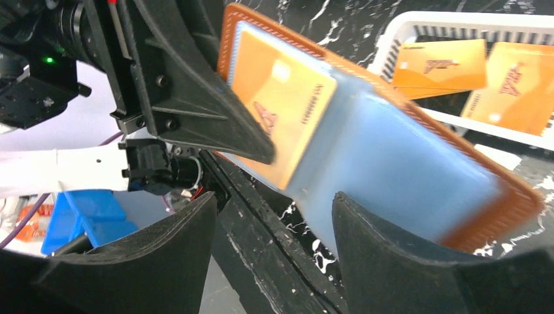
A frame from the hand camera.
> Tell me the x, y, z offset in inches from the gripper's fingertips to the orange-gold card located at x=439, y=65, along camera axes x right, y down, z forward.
(7.2, -4.9, 6.4)
